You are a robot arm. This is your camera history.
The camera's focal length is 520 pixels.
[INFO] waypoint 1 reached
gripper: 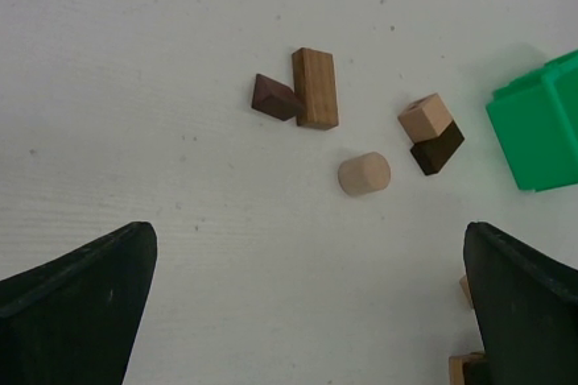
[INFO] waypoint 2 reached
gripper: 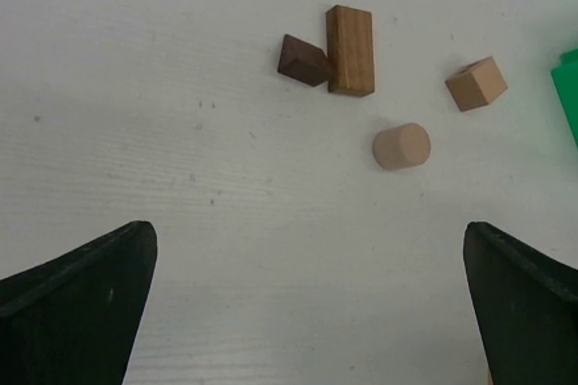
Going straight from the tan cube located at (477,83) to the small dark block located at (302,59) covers 14.4cm.
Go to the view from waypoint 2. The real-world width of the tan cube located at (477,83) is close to 4.0cm.
